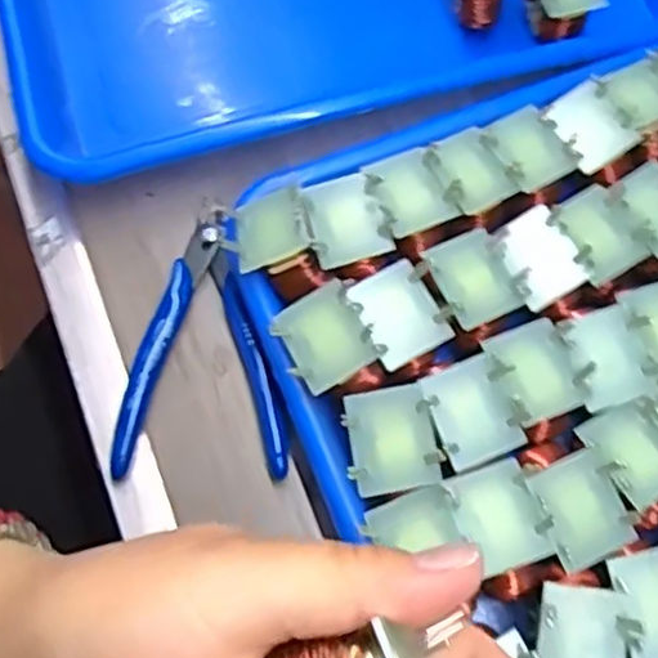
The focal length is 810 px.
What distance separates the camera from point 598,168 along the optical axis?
0.335 metres

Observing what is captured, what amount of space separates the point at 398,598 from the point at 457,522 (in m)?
0.122

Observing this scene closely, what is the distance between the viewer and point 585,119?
335mm

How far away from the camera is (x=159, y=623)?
165mm

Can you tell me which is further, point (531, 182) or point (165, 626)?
point (531, 182)

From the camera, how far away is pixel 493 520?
291 mm

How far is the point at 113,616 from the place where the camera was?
167mm

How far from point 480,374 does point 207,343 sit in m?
0.120

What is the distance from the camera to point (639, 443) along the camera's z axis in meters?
0.297

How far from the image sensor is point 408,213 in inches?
12.70

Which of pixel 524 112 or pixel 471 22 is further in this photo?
pixel 471 22

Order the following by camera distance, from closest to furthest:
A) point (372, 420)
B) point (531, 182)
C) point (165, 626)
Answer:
point (165, 626) → point (372, 420) → point (531, 182)

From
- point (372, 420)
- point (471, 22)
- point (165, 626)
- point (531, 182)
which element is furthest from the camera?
point (471, 22)

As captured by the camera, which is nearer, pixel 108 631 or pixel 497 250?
pixel 108 631

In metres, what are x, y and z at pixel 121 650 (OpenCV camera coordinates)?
(-0.039, 0.060, 0.166)

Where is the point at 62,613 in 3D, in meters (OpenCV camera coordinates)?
(-0.052, 0.055, 0.171)

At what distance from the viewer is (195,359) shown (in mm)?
355

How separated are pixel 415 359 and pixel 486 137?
10.1cm

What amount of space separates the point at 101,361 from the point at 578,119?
0.227 m

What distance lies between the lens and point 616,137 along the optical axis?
1.094 feet

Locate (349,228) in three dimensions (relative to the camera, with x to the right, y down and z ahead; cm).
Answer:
(0.9, -4.1, 32.2)

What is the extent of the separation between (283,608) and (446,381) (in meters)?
0.149

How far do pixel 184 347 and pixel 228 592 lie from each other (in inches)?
7.82
